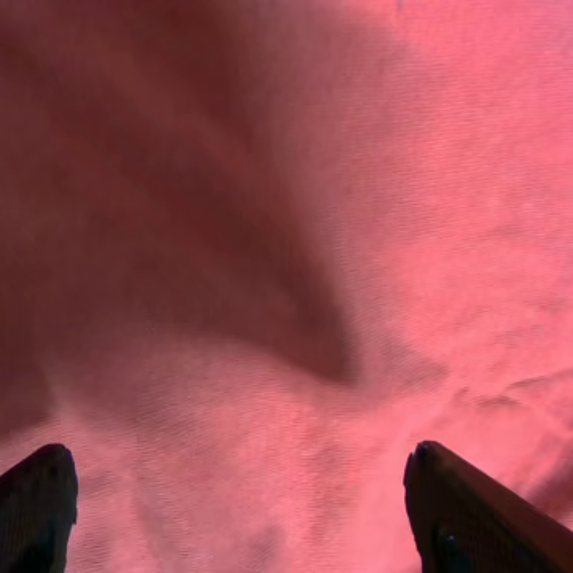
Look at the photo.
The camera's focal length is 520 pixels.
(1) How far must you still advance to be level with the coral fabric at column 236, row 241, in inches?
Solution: That'd be 1.3 inches.
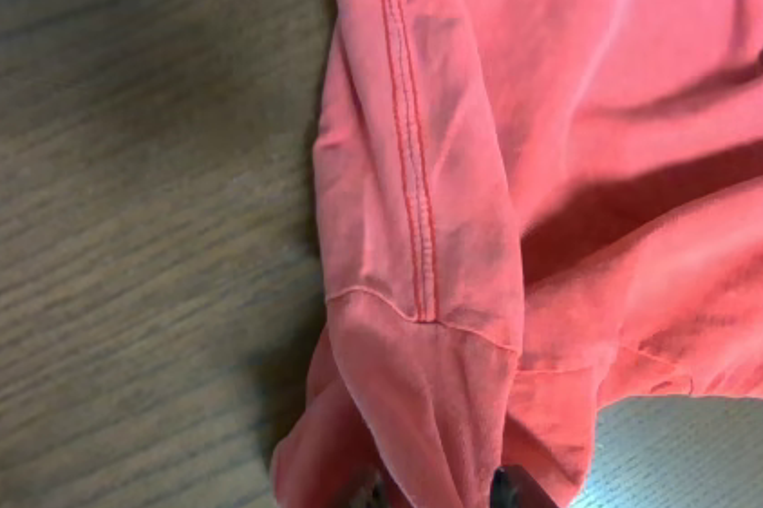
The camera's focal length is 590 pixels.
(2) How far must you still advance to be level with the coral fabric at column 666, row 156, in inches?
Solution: That'd be 6.4 inches.
